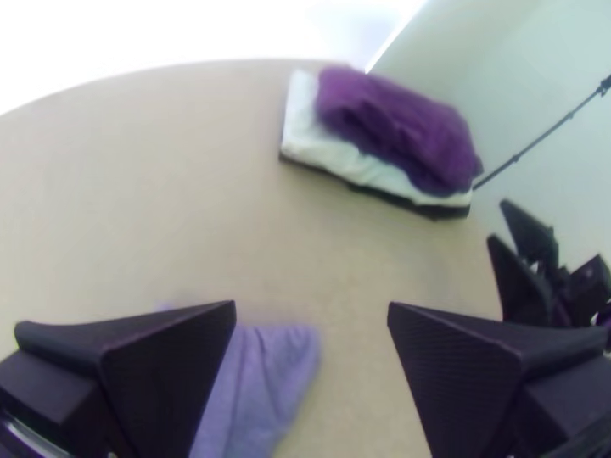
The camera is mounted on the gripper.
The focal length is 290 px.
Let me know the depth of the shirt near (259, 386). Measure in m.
Its depth is about 0.22 meters.
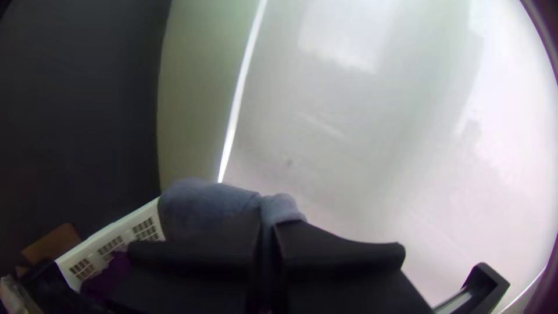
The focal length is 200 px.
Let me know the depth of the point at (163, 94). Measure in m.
Its depth is about 0.94 meters.
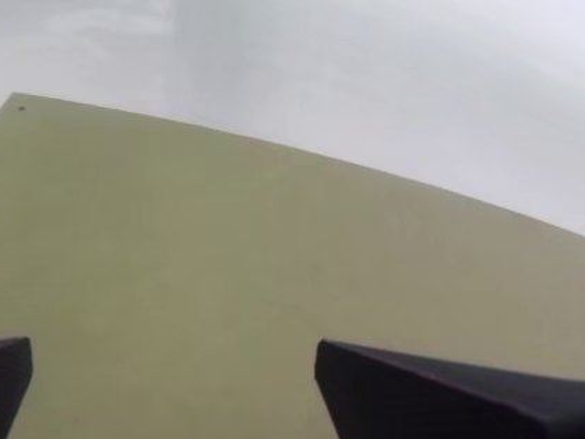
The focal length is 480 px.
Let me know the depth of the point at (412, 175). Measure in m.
Its depth is about 0.65 meters.
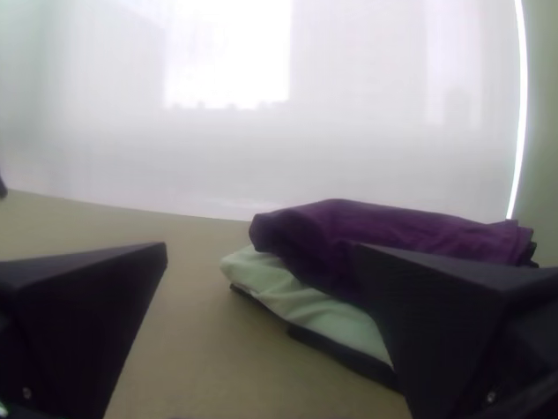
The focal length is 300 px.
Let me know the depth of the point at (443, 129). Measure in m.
Its depth is about 0.61 meters.
